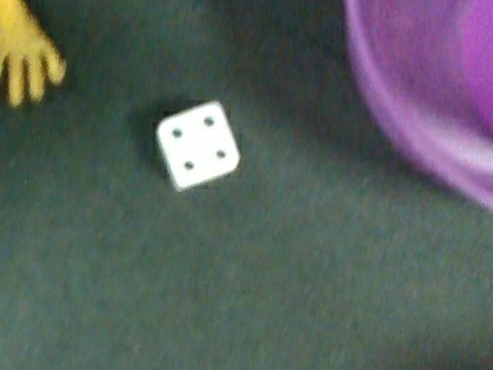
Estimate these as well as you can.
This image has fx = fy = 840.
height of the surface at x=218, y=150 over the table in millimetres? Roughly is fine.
16mm.
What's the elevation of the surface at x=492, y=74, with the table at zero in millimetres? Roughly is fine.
0mm.
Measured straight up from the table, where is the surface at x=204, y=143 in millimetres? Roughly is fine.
16mm.
